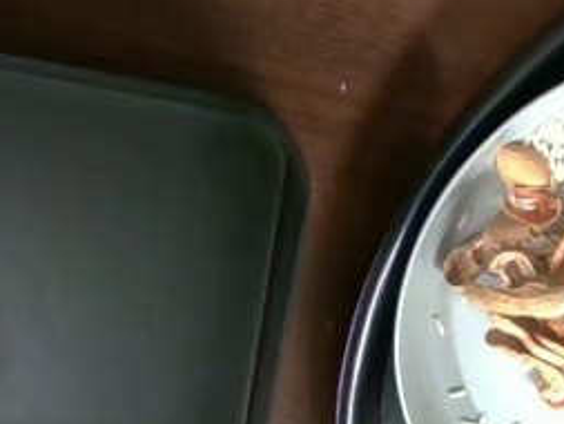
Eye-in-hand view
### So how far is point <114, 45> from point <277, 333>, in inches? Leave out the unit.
4.1

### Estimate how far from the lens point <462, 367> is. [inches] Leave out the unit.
9.4

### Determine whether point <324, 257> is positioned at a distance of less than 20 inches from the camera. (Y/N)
Y

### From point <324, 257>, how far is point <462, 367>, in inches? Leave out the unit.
2.4

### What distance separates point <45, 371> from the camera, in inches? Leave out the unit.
10.2

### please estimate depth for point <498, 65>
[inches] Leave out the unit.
8.9

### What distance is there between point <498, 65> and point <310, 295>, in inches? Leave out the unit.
3.9

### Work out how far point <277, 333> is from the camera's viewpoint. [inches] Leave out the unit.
9.7

